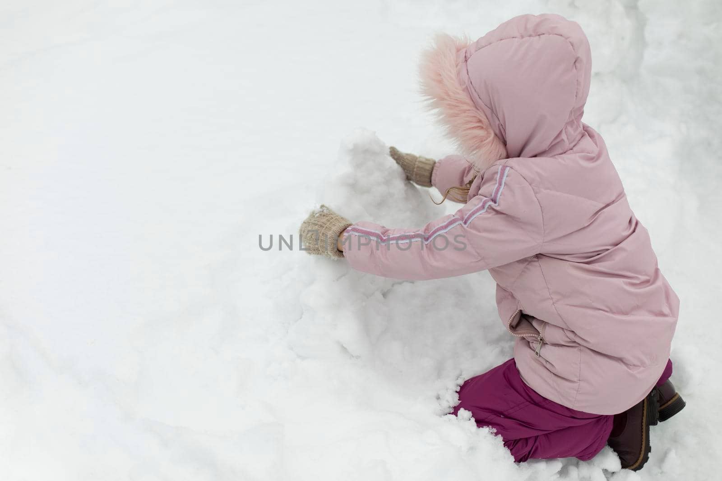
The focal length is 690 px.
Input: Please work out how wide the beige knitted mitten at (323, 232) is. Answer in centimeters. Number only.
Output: 8
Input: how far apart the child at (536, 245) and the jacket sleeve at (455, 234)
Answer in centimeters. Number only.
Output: 13
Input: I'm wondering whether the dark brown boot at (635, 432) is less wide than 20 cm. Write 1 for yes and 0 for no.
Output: 1
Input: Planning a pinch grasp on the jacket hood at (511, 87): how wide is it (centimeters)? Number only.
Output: 25
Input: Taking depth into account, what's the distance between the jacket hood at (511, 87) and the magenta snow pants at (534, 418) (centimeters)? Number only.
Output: 60
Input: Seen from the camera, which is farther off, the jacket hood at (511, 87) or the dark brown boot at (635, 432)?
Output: dark brown boot
